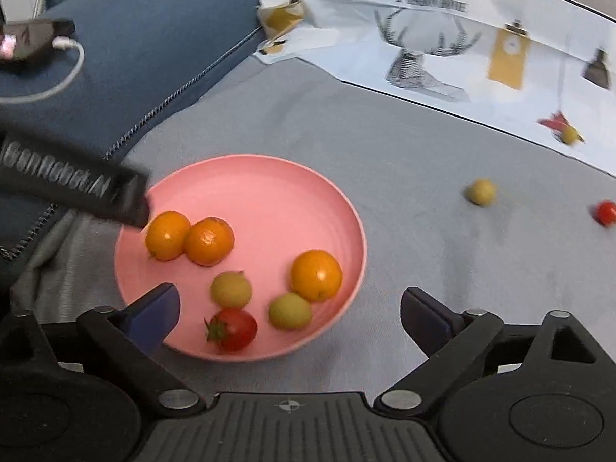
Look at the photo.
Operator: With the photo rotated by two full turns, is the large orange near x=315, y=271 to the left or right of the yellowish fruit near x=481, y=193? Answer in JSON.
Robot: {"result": "left"}
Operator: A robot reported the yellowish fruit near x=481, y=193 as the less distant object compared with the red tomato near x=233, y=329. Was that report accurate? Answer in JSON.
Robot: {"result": "no"}
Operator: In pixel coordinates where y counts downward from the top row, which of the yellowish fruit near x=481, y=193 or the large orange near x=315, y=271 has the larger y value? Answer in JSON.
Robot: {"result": "the large orange"}
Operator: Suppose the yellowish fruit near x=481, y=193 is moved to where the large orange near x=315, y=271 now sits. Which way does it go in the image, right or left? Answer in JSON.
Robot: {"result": "left"}
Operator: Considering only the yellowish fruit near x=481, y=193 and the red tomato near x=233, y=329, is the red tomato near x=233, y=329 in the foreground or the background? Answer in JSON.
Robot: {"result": "the foreground"}
